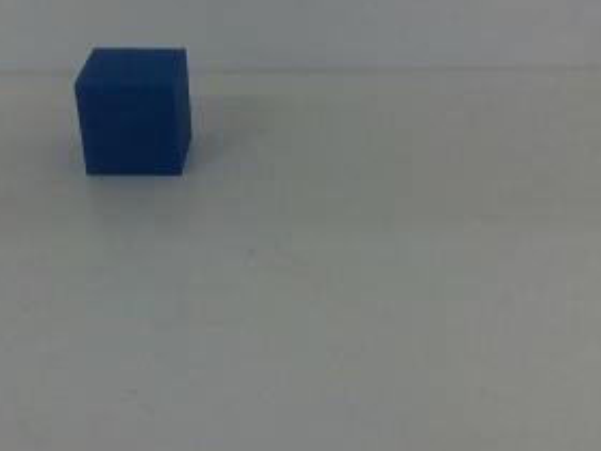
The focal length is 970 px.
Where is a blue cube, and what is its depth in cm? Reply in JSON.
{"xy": [134, 110], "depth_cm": 49.7}
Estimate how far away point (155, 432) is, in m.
0.353
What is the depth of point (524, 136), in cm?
55.3
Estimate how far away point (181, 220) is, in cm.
48.0
